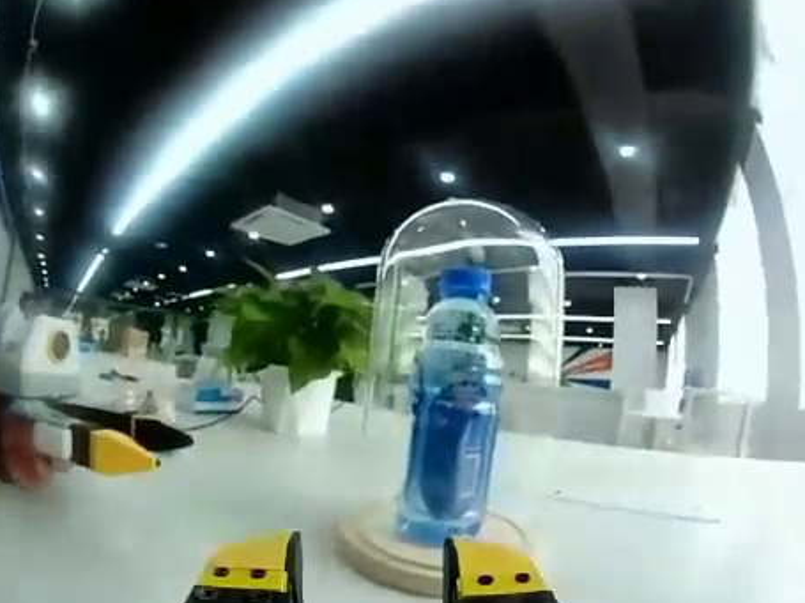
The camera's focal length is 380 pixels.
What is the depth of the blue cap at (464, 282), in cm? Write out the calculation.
Actual size ≈ 4.0 cm
Endpoints: (439, 282), (490, 282)
Size in the image = 490 - 439 = 51 px
Distance = focal length · actual size / size in the image = 380 · 4.0 / 51 = 29.8 cm
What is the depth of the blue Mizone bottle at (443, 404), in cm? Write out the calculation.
Actual size ≈ 6.2 cm
Endpoints: (413, 401), (498, 411)
Size in the image = √((498 - 413)² + (411 - 401)²) = 86 px
Distance = focal length · actual size / size in the image = 380 · 6.2 / 86 = 27.4 cm
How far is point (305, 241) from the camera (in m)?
4.82
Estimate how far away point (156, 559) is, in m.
0.18
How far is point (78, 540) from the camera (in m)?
0.17
